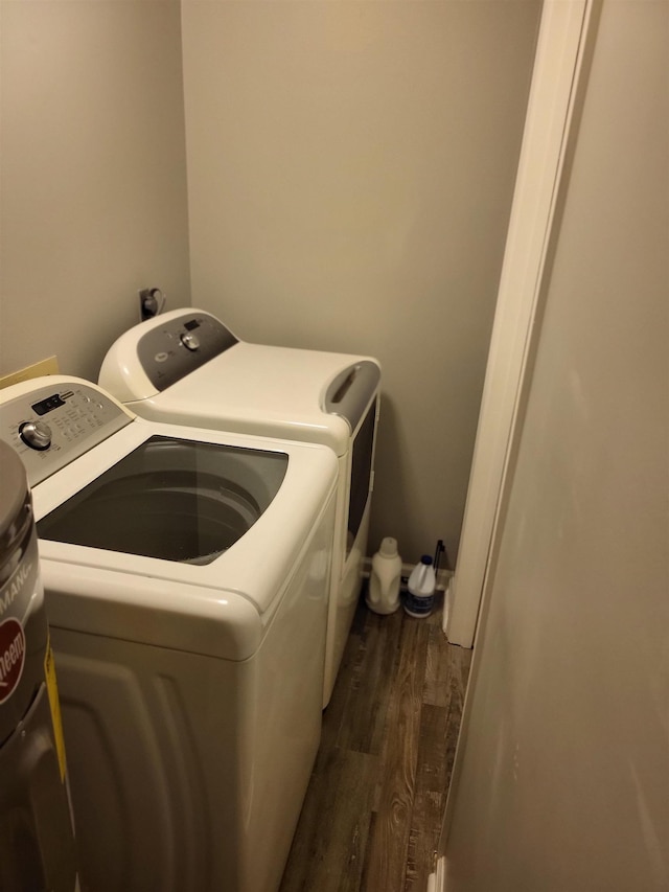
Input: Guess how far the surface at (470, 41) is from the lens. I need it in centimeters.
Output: Depth: 219.8 cm.
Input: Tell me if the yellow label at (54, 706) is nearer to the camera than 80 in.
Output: yes
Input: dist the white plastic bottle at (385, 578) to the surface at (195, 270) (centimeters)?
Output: 116.4 cm or so.
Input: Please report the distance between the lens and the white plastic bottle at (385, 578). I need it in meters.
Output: It's roughly 2.657 m from the lens.
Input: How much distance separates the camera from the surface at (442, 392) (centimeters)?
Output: Close to 259.2 cm.
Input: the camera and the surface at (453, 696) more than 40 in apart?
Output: yes
